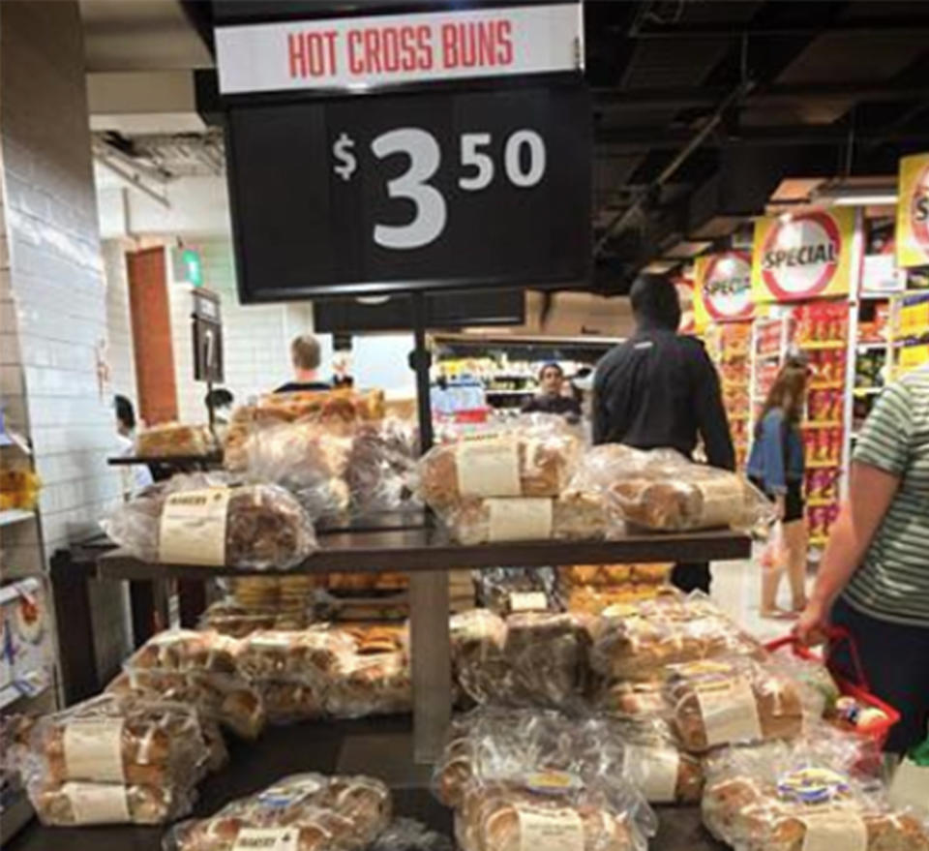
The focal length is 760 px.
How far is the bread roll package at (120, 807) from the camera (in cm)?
124.3
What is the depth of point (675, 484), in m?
1.190
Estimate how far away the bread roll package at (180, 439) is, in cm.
262.3
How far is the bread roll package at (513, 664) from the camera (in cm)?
153.1
